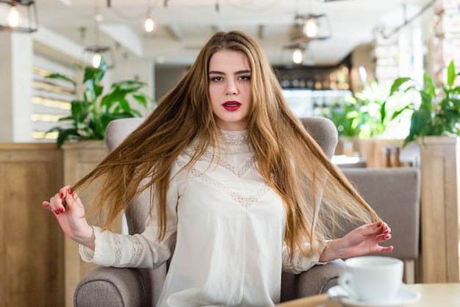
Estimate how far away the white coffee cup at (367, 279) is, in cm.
94.7
